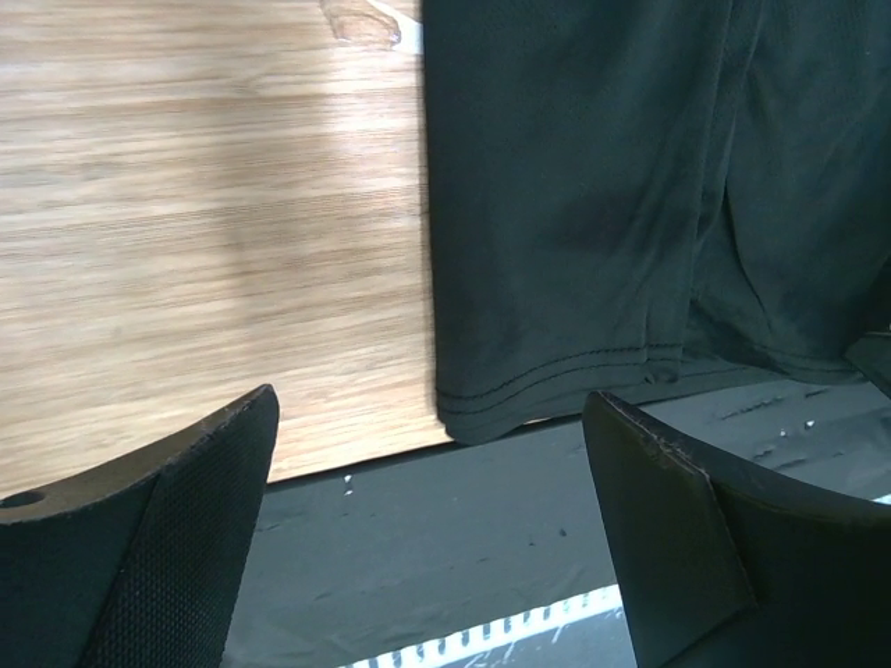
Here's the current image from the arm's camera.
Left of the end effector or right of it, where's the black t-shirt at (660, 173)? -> right
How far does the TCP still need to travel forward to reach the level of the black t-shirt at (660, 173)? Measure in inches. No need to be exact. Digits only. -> 3
